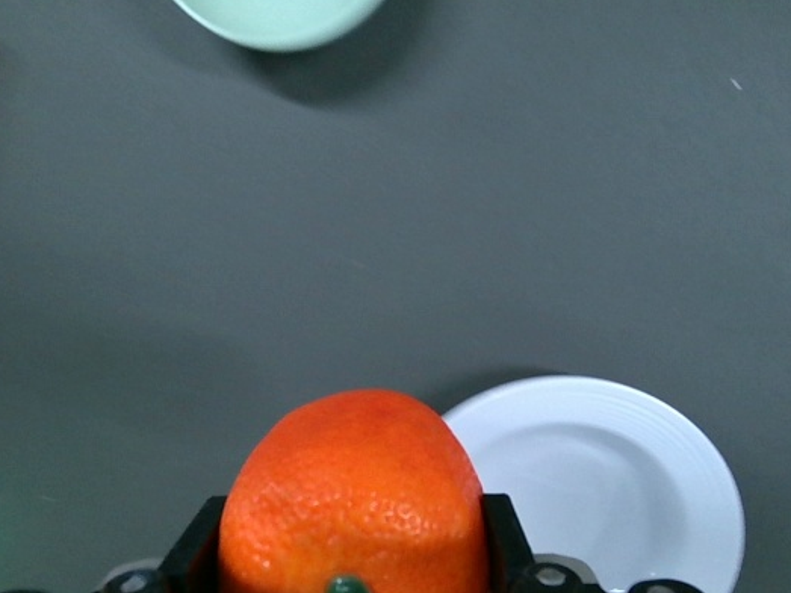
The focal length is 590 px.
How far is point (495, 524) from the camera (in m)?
0.137
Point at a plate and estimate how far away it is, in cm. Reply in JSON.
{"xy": [616, 483], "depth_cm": 37.6}
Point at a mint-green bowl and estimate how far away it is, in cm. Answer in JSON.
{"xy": [263, 0], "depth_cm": 32.0}
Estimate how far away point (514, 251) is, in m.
0.357
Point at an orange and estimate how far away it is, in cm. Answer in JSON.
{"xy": [354, 551], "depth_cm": 12.0}
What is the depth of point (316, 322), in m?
0.374
